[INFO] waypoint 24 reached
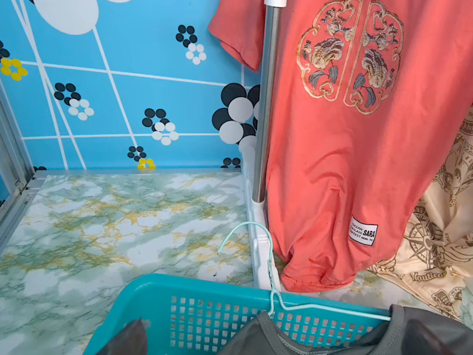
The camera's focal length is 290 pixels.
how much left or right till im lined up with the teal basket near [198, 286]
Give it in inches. left by 3.2 in
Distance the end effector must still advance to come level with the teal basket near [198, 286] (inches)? about 7.2 in
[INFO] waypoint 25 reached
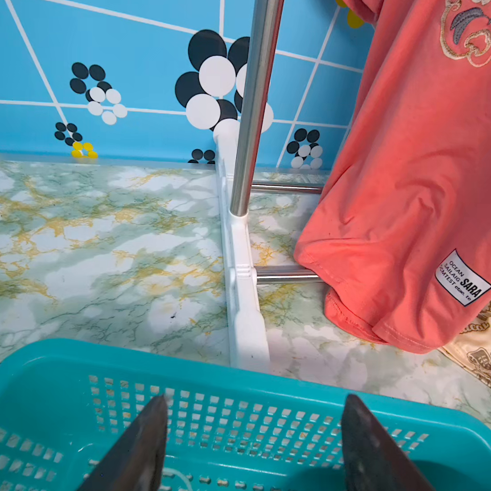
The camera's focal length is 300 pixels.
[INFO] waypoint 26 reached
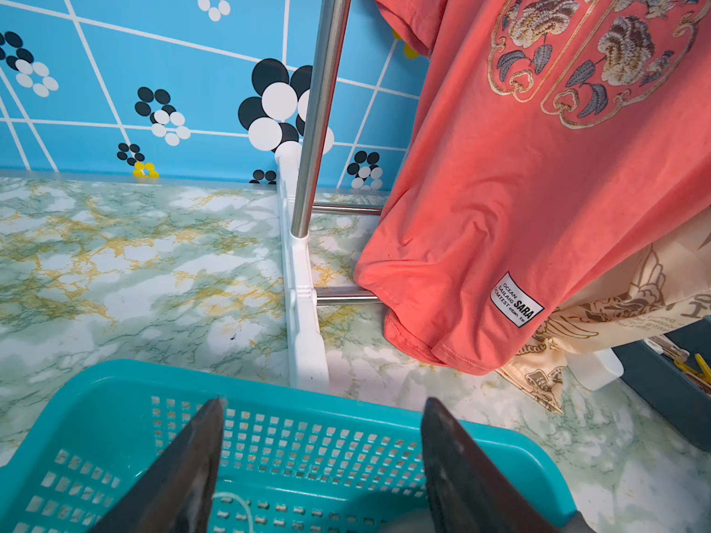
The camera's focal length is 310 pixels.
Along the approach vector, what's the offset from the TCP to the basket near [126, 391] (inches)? about 3.2 in
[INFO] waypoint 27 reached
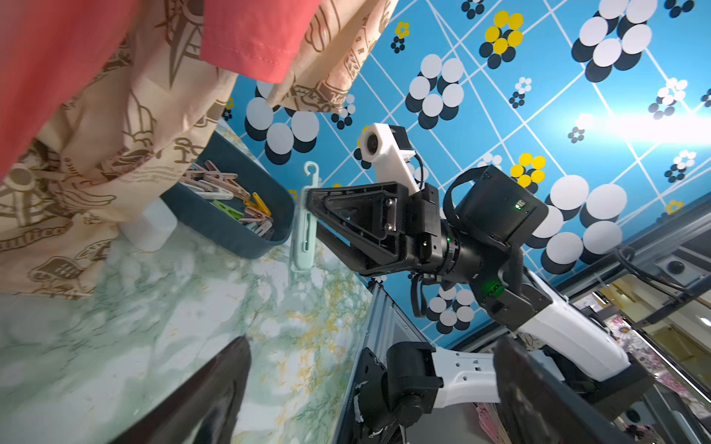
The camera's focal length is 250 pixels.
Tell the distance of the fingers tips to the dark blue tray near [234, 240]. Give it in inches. about 14.5 in
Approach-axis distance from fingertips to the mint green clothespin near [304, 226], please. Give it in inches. about 4.3 in
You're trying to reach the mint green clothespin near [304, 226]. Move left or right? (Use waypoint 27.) left
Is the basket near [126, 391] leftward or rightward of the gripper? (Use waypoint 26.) left
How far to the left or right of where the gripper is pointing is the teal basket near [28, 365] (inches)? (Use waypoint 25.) left by 5.5 in
